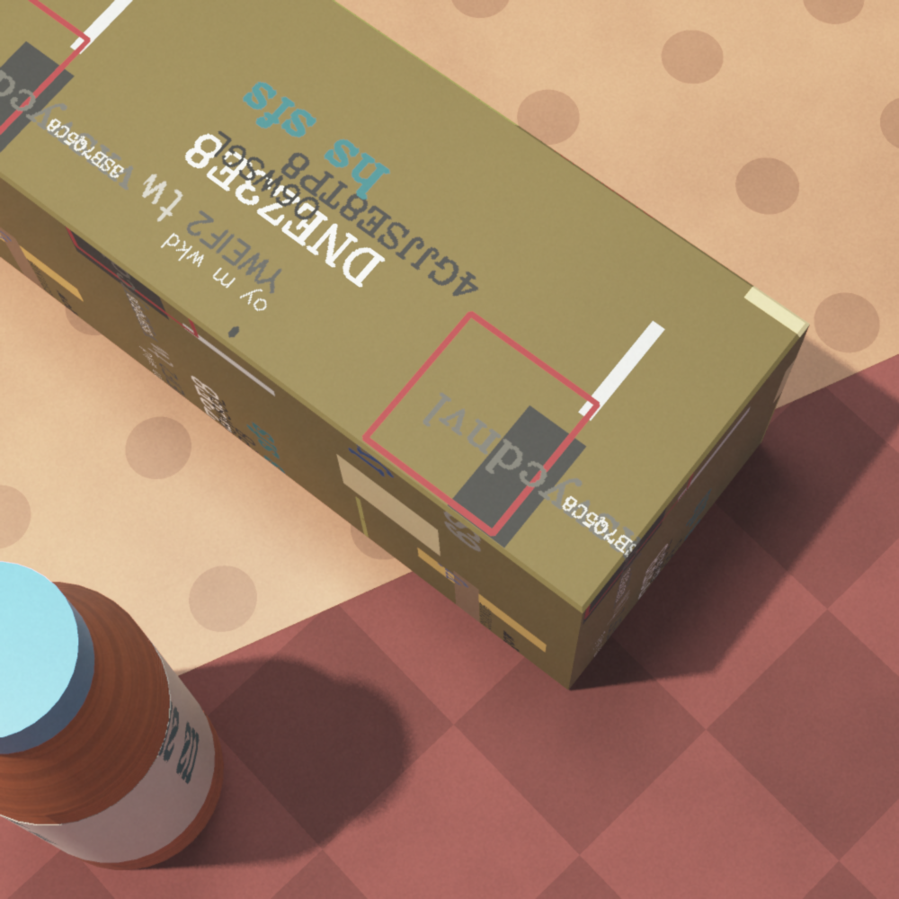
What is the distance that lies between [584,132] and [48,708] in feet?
0.77

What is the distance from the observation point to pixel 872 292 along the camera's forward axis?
0.45 metres

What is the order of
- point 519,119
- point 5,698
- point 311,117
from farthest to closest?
point 519,119, point 311,117, point 5,698

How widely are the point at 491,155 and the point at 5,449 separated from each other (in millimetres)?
144

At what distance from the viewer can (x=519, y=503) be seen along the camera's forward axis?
0.36 meters

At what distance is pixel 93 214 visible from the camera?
1.252ft

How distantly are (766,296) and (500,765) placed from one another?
0.12m

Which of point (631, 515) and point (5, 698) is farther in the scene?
point (631, 515)

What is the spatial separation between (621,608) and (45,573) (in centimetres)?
13.7

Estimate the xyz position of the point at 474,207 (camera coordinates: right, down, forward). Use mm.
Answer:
(5, -51, 380)

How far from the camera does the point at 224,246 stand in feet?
1.24

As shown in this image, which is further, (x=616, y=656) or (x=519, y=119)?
(x=519, y=119)

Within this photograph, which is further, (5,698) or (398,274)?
(398,274)

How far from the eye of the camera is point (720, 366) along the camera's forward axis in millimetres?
367

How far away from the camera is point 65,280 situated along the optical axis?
427 mm

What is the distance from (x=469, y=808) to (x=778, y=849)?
70 millimetres

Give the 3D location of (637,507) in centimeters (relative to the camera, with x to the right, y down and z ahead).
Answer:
(3.7, 1.1, 35.8)

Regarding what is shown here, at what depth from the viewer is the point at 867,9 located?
1.567 feet

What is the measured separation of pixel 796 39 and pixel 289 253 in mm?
171

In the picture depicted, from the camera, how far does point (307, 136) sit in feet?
1.27

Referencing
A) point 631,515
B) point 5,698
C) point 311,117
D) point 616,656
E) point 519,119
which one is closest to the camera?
point 5,698

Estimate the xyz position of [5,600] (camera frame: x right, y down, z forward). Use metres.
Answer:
(-0.074, 0.025, 0.302)

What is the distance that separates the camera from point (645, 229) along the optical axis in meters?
0.38
